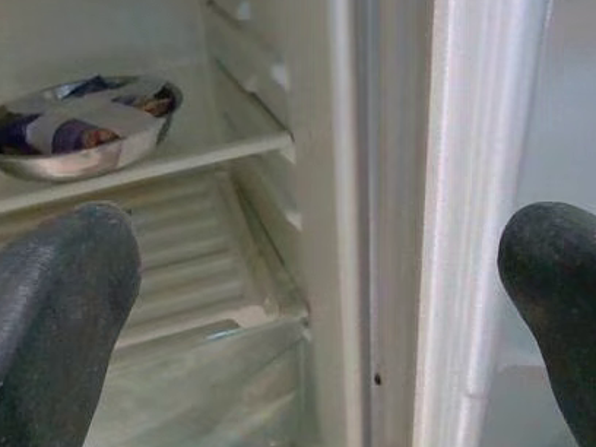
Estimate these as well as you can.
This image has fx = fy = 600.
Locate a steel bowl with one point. (x=76, y=127)
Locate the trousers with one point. no trousers in this image
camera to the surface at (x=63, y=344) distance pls approx. 7.2 centimeters
